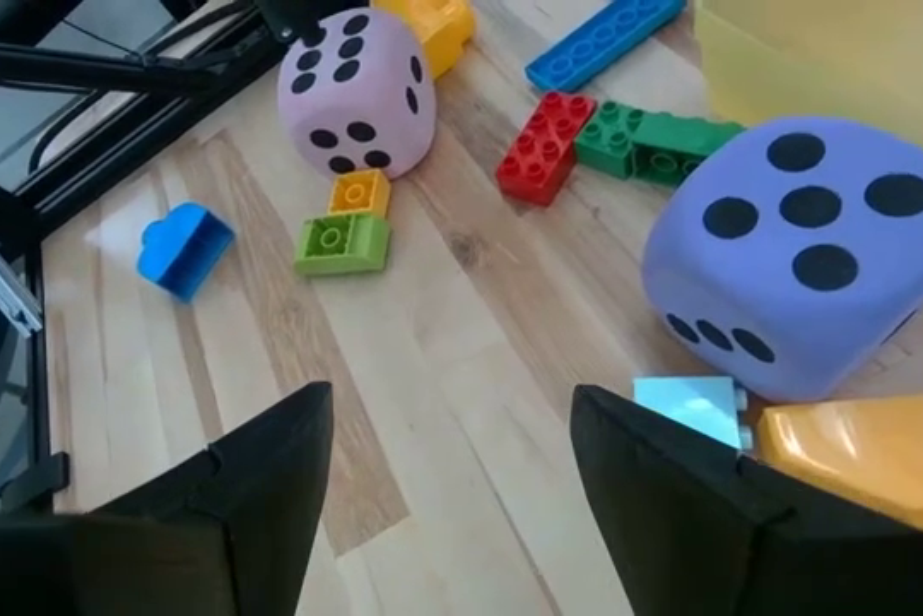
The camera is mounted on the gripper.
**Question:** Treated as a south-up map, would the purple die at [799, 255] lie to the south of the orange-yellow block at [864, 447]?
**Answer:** yes

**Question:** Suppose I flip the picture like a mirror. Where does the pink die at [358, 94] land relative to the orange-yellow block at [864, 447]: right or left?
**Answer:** right

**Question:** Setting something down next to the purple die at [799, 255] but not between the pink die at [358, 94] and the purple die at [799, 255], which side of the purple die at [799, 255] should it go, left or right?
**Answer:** right

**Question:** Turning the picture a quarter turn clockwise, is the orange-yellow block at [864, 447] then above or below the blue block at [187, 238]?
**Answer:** below

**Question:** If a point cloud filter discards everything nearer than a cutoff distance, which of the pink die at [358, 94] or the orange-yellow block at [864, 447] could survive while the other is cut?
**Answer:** the pink die

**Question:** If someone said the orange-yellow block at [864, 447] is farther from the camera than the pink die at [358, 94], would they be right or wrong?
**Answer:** wrong

